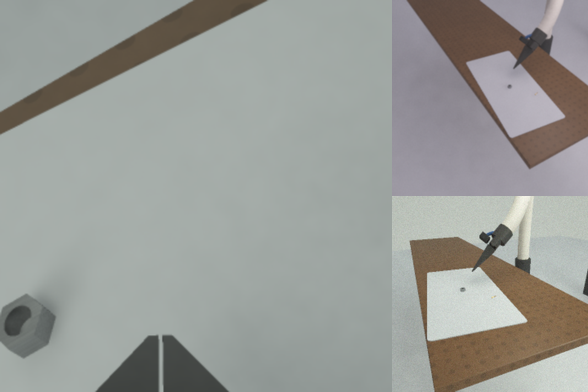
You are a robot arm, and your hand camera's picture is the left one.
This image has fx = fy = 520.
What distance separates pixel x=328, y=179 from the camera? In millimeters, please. 199 mm
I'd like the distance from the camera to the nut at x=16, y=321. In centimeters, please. 20.7 cm
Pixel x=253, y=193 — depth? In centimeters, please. 20.7 cm
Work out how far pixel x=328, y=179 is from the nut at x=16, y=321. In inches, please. 5.3 in
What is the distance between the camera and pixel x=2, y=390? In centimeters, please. 19.6 cm
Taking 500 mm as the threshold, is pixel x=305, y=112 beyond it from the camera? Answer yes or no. No
